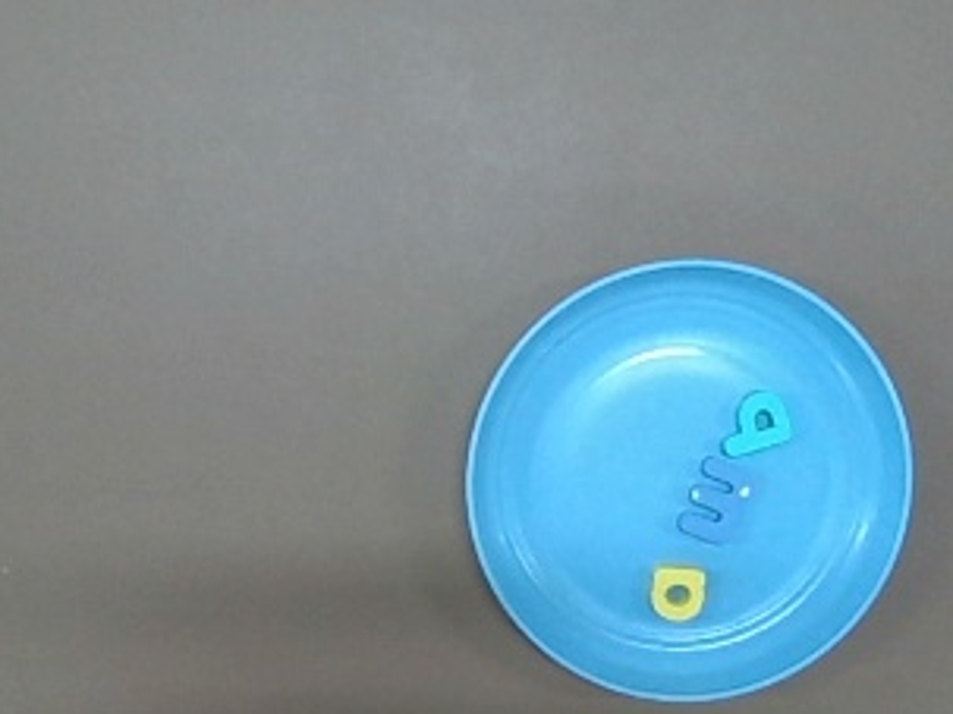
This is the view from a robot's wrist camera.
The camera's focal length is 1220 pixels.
Find the true width of the blue plate @ <690, 445>. [centimetres]
Answer: 19.5
